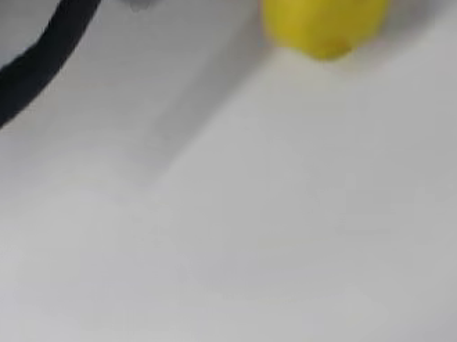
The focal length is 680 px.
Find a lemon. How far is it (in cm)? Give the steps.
Position in the image: (323, 9)
Edge pixels: (262, 9), (387, 9)
Span in the image = 387 − 262 = 125 px
True span ≈ 3.9 cm
Depth = focal length × true span ÷ span in the image = 680 × 3.9 ÷ 125 = 21.2 cm
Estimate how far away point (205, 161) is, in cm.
26.1
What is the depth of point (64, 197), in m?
0.28
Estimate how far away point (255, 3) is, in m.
0.25
